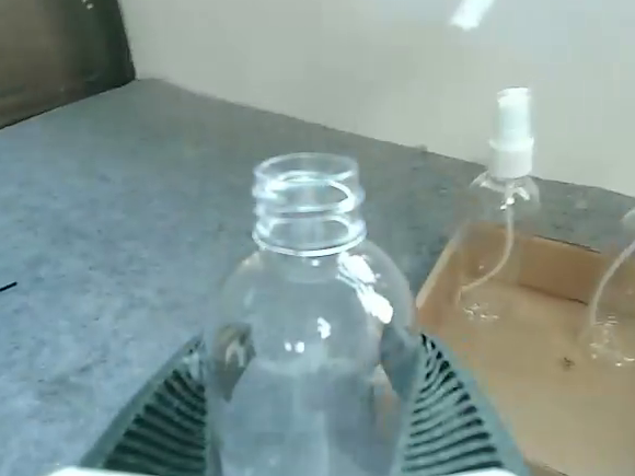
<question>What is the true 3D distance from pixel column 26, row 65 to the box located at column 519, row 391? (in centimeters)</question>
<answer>Somewhere around 70.2 centimeters.</answer>
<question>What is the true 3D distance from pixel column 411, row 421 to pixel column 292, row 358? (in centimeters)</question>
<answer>Somewhere around 2.7 centimeters.</answer>
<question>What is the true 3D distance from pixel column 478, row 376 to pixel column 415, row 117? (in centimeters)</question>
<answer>Somewhere around 29.9 centimeters.</answer>
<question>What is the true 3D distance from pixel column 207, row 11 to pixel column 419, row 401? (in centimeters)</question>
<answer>Somewhere around 61.2 centimeters.</answer>
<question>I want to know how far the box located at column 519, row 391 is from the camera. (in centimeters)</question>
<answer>About 26.9 centimeters from the camera.</answer>
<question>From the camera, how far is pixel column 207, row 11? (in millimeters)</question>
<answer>Depth: 605 millimeters.</answer>
